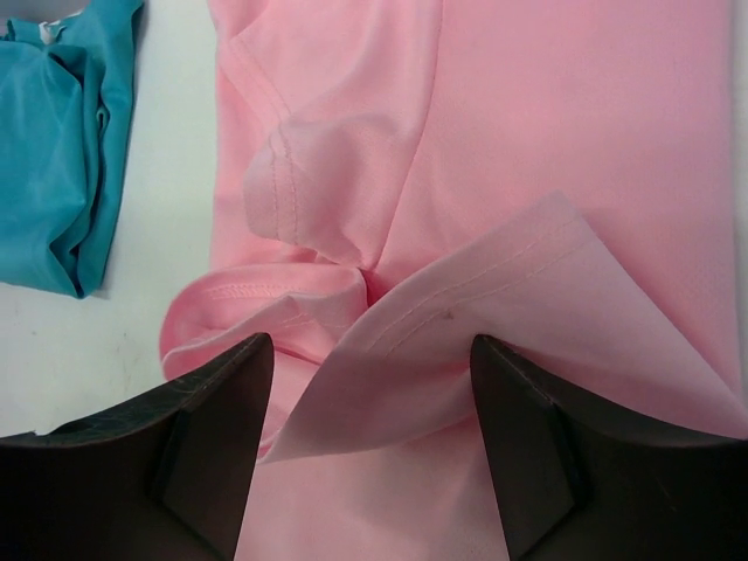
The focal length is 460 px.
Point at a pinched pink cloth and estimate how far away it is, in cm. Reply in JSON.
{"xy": [450, 170], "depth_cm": 16.8}
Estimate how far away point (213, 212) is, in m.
0.241
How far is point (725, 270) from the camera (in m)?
0.125
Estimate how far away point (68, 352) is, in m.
0.326
